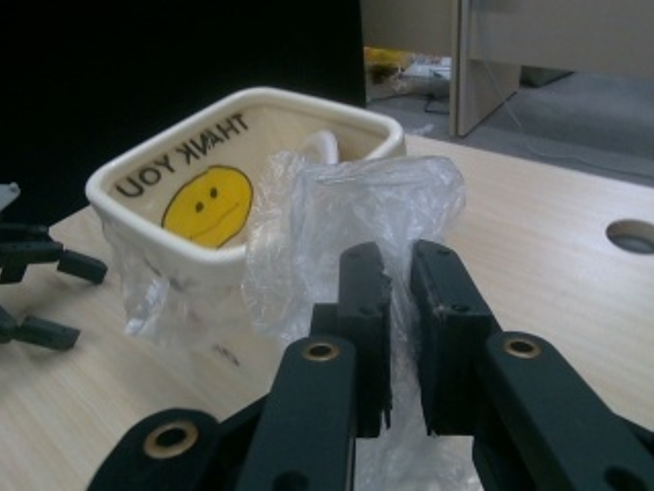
### How much depth separates the spot at pixel (583, 266) from the spot at pixel (477, 199) in inches? Reply in plain English.
Around 3.6 in deeper.

### closer one? the spot at pixel (9, 168) / the spot at pixel (464, 260)
Reply in plain English.
The spot at pixel (464, 260) is in front.

### So how far away from us is the spot at pixel (82, 99) in this picture in inches? Reply in plain English.
Roughly 46.6 in.

### Would the spot at pixel (211, 389) be farther from the viewpoint than the spot at pixel (325, 35)? (yes/no)
No

